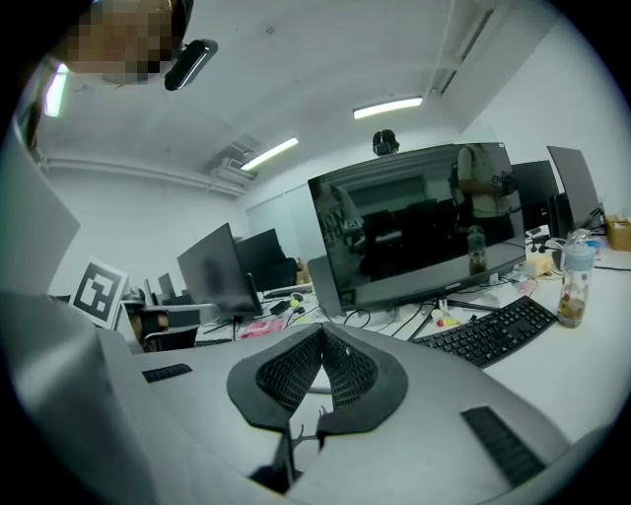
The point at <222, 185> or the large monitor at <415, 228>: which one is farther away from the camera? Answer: the point at <222, 185>
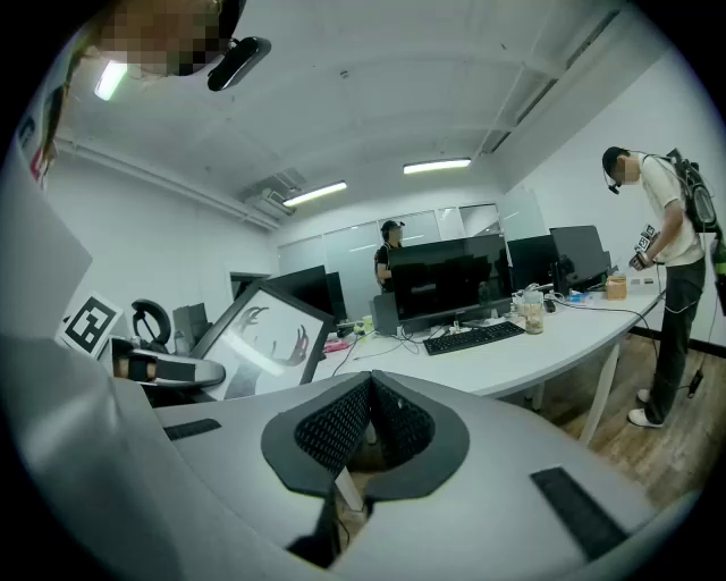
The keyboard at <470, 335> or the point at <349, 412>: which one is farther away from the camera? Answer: the keyboard at <470, 335>
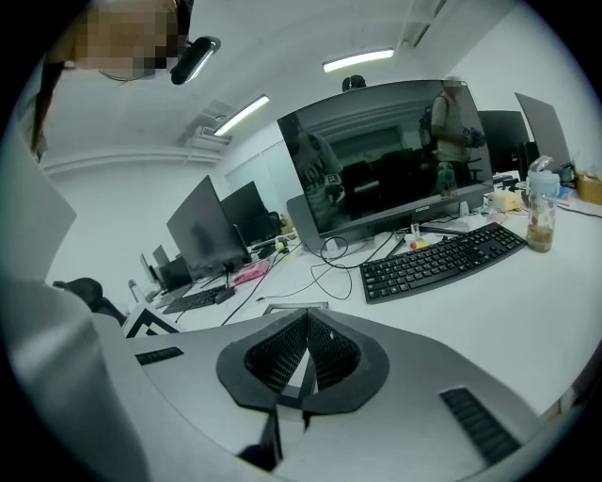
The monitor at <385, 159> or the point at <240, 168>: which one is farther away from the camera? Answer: the point at <240, 168>
